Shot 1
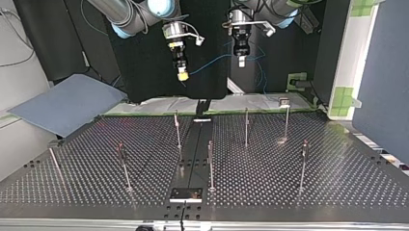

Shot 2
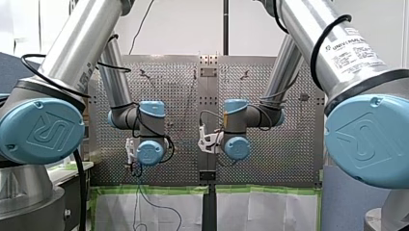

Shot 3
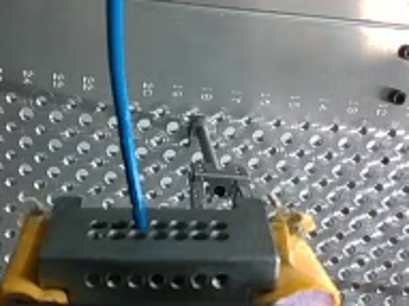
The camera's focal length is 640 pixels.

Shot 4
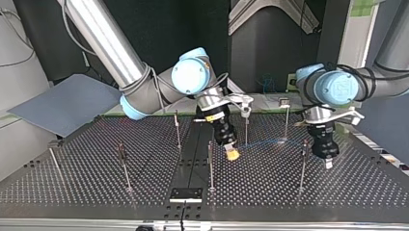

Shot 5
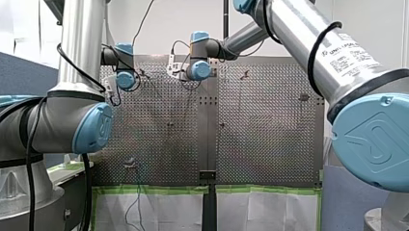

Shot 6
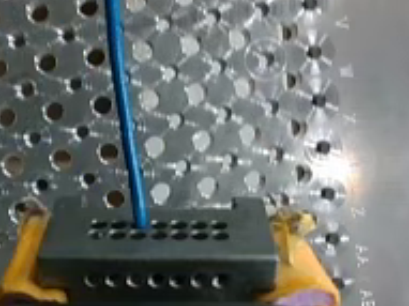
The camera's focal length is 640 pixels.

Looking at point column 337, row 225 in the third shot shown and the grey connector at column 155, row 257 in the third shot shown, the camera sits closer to the grey connector at column 155, row 257 in the third shot shown.
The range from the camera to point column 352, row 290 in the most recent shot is 297 millimetres.
